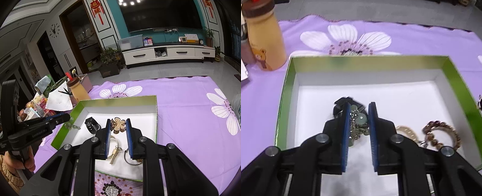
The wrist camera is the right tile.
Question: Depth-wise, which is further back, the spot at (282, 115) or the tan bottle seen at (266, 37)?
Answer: the tan bottle seen at (266, 37)

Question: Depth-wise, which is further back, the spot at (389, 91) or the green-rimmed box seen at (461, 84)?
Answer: the spot at (389, 91)

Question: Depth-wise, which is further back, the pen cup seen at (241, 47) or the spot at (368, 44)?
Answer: the spot at (368, 44)

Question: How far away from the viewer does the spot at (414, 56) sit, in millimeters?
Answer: 257 millimeters

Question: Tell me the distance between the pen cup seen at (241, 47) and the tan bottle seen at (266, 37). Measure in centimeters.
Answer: 7.0 centimeters

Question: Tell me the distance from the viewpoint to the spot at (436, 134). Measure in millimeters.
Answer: 259 millimeters

